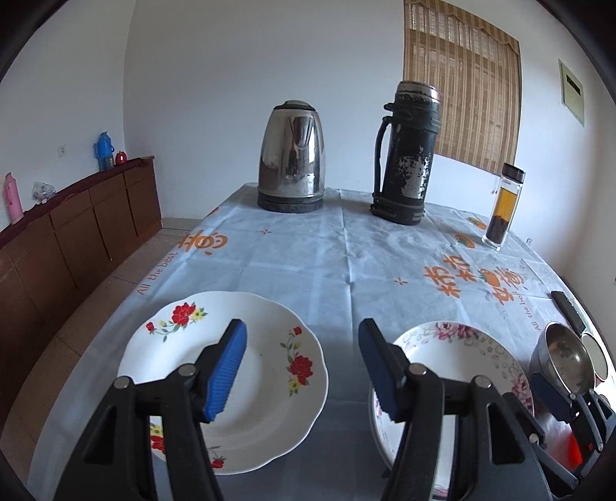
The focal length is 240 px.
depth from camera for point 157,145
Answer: Approx. 169.4 cm
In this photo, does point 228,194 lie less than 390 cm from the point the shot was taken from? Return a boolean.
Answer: True
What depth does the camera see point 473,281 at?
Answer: Approx. 32.1 cm
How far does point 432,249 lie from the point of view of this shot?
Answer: Approx. 40.3 cm
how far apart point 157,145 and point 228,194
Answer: Approx. 89.4 cm
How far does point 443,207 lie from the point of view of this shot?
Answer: Approx. 65.8 cm
